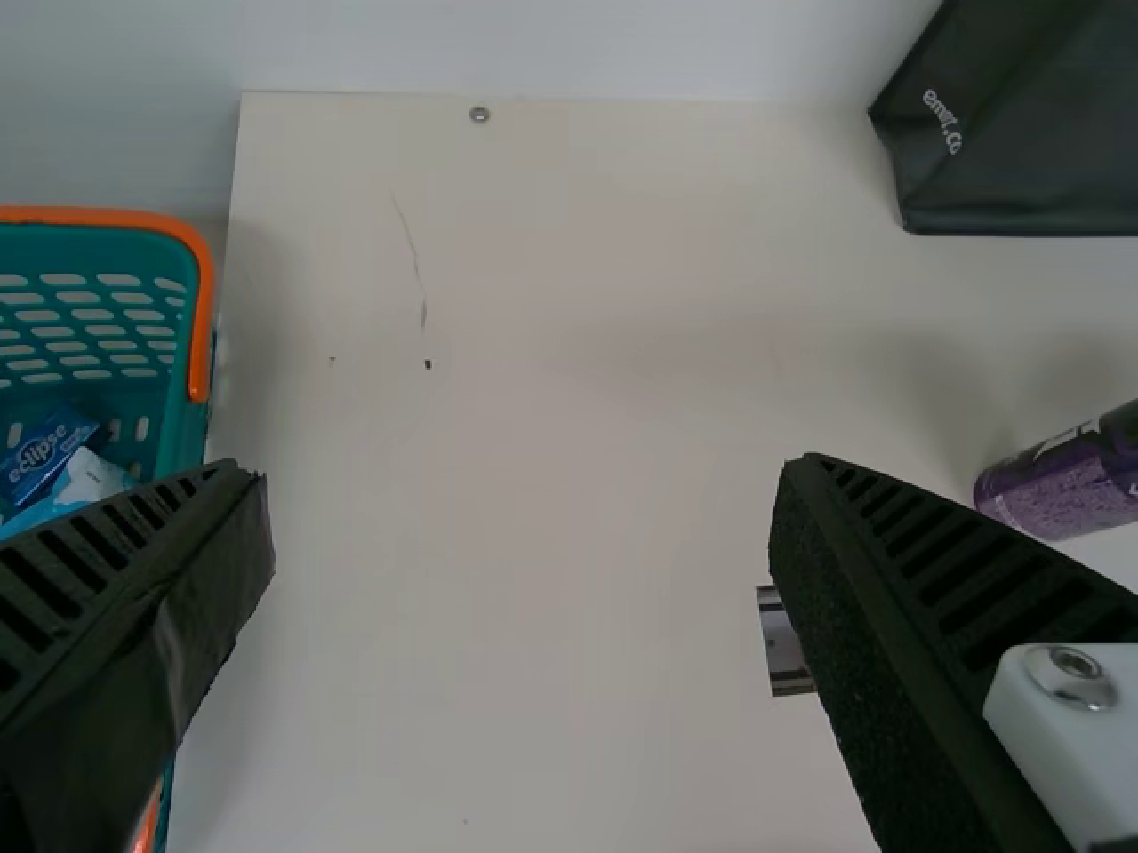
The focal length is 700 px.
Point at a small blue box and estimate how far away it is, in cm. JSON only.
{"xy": [32, 462], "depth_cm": 49.6}
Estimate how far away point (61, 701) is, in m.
0.066
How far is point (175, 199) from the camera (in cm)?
58.1
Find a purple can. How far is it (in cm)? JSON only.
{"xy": [1069, 487], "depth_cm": 36.5}
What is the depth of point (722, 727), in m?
0.375
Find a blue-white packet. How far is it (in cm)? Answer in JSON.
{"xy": [89, 478], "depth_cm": 46.5}
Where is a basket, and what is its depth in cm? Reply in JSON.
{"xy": [104, 288], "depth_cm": 44.3}
